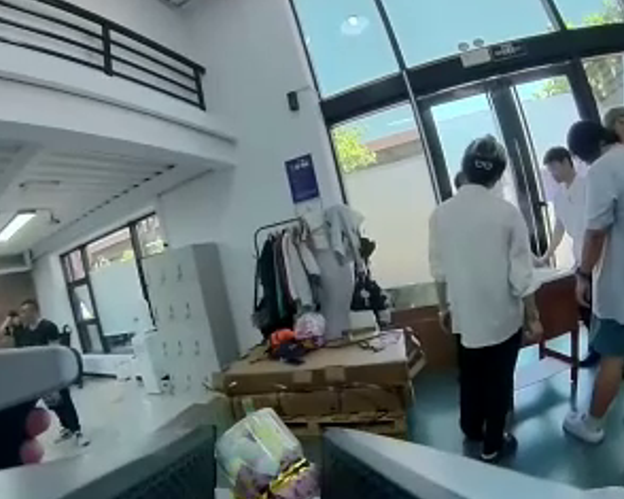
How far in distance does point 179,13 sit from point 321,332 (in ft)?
13.461

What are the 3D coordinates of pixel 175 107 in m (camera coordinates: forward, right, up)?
(2.518, -1.150, 1.248)

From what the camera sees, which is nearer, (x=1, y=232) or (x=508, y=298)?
(x=508, y=298)

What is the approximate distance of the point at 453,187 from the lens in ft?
9.488

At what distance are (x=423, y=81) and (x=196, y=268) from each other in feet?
9.481

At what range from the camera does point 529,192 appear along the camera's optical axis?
2.641 m

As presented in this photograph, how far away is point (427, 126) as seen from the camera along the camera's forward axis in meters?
2.914

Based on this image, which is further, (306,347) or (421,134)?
(421,134)

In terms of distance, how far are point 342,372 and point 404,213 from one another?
1817mm

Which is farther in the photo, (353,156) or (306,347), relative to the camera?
(353,156)

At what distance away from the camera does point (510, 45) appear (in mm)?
2511

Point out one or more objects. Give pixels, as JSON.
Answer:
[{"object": "small wrapped sweet", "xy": [264, 466]}]

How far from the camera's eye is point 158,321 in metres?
3.449

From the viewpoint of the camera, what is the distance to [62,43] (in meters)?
1.844

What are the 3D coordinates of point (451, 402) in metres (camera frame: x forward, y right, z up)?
(1.948, 0.947, -0.999)

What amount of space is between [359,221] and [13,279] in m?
6.452

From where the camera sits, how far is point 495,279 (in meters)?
1.310

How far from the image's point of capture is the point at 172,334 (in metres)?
3.370
